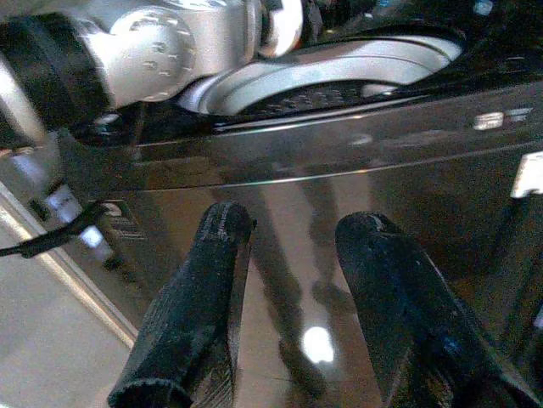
[INFO] the shiny black side panel at column 356, row 170 depth beyond pixel column 222, row 256 (meters): 0.24
[INFO] pixel column 496, row 112 range from camera (meters): 0.27
[INFO] camera-to-pixel column 161, row 39 distance (meters): 0.21
[INFO] real distance pixel column 319, row 68 to the shiny black side panel at column 356, row 170 (meters): 0.50
[INFO] 3D dist pixel column 448, row 141 to pixel column 496, row 112 (meters): 0.04
